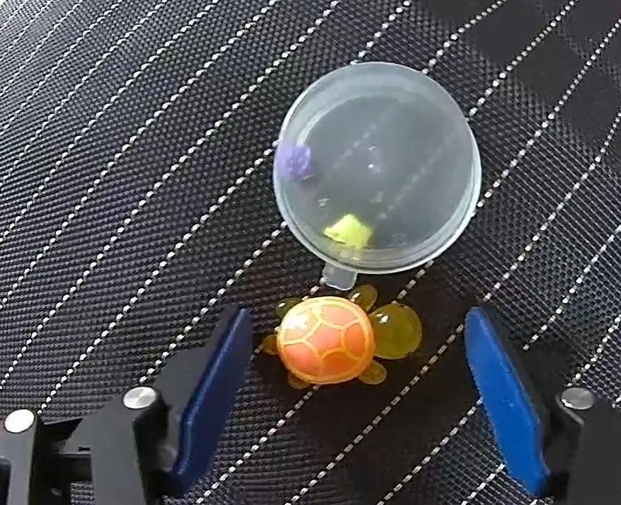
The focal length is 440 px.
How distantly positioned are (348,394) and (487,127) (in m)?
0.091

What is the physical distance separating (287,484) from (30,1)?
0.237 metres

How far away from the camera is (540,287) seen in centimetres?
11.7

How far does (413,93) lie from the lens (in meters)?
0.102

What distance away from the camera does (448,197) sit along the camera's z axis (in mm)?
102

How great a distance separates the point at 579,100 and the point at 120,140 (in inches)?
6.24

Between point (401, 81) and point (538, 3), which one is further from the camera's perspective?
point (538, 3)

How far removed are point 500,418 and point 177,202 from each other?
0.363ft

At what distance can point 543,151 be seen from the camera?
0.117 metres

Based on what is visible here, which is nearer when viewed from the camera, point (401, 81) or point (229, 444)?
point (401, 81)

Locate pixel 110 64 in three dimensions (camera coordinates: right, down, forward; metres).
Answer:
(-0.079, -0.070, 0.145)

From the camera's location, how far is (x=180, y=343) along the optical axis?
130mm

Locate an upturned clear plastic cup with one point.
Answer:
(377, 168)

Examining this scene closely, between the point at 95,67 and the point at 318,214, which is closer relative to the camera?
the point at 318,214

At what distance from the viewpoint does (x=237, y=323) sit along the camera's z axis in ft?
0.349

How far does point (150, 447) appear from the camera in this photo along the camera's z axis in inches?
2.76

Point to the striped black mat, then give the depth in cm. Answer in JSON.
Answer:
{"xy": [73, 172], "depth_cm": 14.1}

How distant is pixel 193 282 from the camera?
0.131 metres

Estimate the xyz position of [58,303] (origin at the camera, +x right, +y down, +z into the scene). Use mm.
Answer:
(-90, 20, 136)
